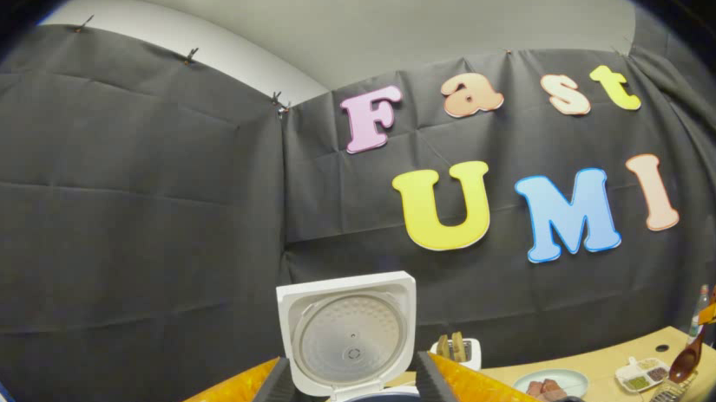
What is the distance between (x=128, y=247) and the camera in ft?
1.96

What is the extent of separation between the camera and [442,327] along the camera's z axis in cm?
86.2

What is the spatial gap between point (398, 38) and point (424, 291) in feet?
8.82

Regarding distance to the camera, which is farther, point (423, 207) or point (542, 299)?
point (423, 207)

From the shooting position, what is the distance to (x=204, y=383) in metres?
0.64

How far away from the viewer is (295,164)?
1.38 meters

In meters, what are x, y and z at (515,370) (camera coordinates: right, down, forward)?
(0.529, 0.597, 0.630)

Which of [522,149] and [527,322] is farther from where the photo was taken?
[522,149]

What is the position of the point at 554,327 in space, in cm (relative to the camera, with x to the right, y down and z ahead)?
(67.8, 45.2, 66.8)

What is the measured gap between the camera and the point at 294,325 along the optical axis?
417 mm

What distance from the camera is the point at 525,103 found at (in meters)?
0.90

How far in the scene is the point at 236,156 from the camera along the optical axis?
1.13m

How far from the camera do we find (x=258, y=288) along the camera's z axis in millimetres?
1021

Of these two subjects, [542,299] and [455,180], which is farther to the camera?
[455,180]

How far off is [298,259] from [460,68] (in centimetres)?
126.1

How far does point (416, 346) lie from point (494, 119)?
1.04 meters

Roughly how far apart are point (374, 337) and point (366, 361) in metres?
0.07

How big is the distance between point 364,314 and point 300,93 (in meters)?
2.86

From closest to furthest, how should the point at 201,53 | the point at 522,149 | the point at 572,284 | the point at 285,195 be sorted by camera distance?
the point at 572,284
the point at 522,149
the point at 285,195
the point at 201,53

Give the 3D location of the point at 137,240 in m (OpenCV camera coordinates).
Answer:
(-0.659, 0.107, 0.631)

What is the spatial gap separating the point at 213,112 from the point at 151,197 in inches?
21.67

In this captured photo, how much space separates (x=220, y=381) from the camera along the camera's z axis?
693 millimetres

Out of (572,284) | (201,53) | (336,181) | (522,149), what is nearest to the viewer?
(572,284)
